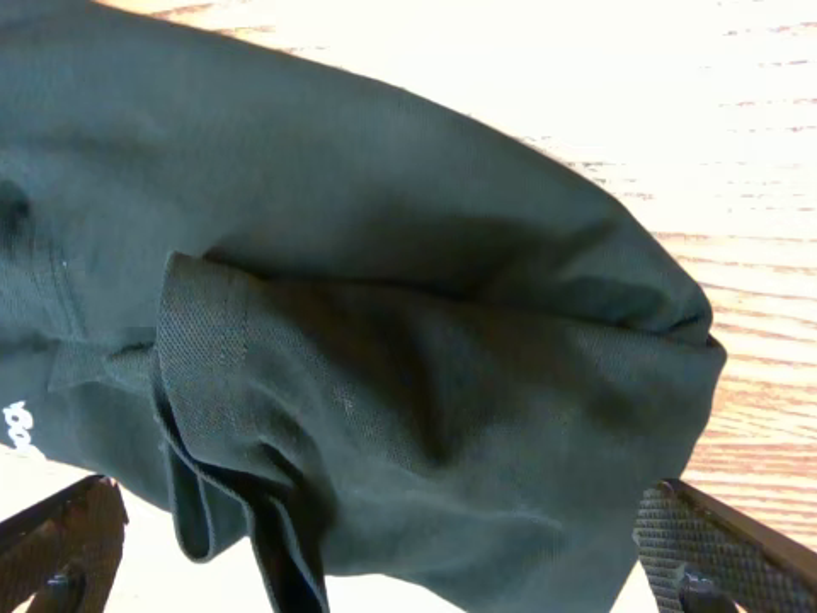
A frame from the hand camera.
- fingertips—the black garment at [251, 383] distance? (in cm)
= 6.1
